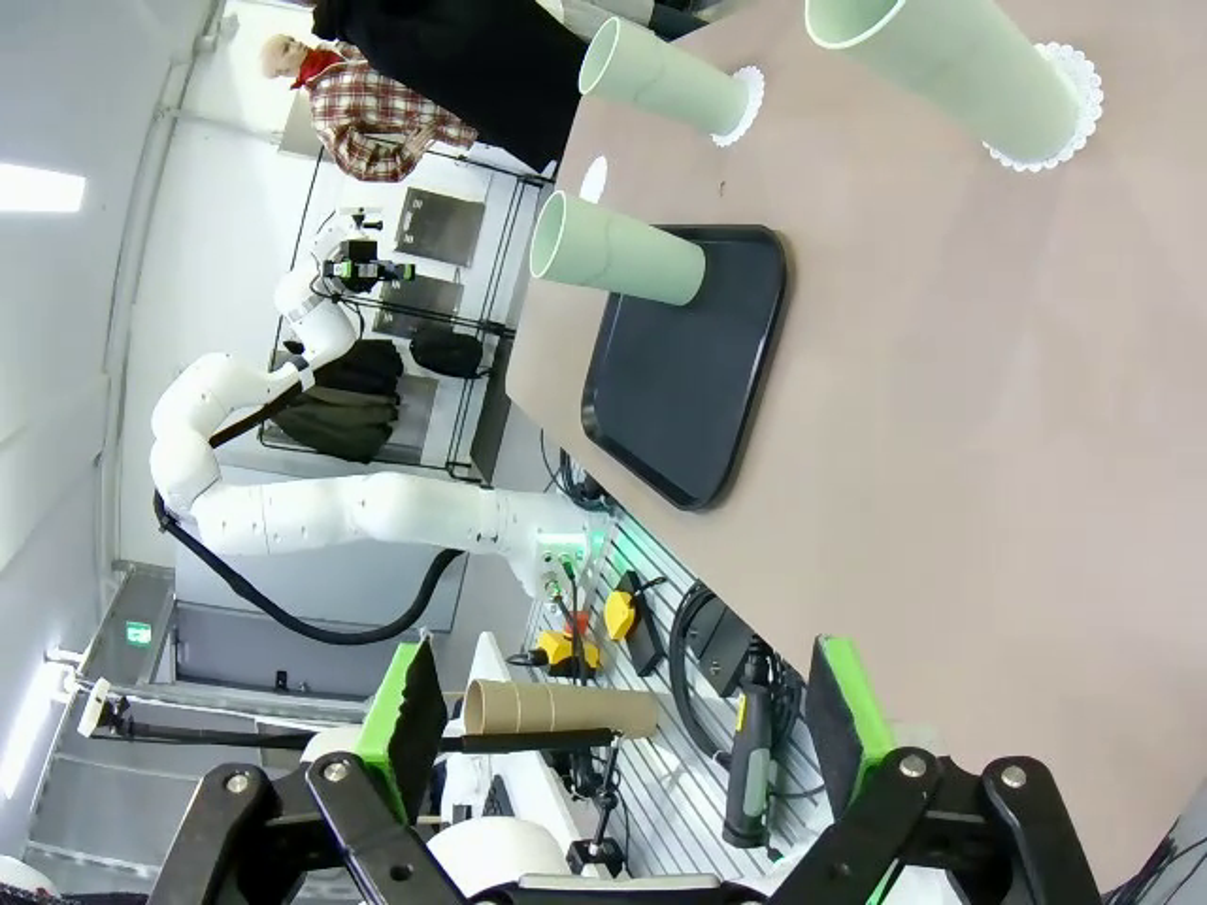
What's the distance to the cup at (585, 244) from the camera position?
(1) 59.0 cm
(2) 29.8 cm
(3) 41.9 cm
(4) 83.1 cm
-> 1
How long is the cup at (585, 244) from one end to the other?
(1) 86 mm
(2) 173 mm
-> 2
